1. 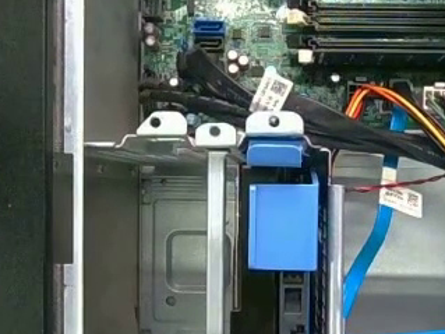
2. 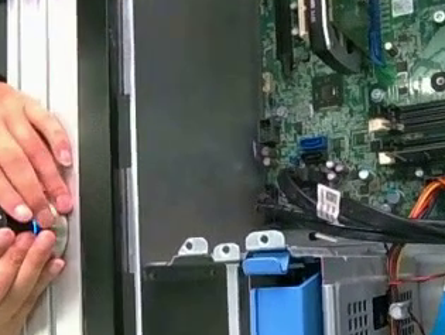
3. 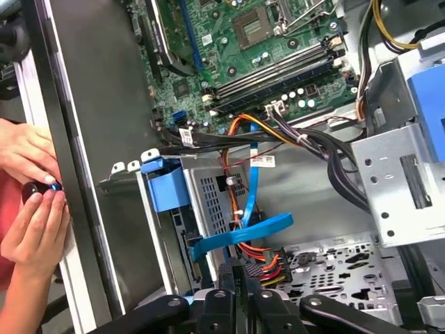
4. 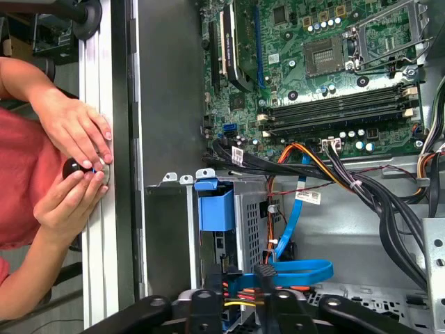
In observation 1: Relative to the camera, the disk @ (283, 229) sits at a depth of 17 centimeters.
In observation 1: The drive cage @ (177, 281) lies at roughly 33 centimeters from the camera.
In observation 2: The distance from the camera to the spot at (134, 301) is 24 centimeters.
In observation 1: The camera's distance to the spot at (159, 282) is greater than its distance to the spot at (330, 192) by 15 centimeters.
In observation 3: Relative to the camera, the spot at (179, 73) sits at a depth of 32 centimeters.
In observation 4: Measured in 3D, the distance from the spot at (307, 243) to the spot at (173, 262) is 16 centimeters.
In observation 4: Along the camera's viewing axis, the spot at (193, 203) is 23 centimeters out.
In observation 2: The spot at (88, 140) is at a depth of 25 centimeters.
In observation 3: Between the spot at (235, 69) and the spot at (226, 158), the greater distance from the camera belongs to the spot at (235, 69).
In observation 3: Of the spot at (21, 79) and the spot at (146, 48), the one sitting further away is the spot at (21, 79).
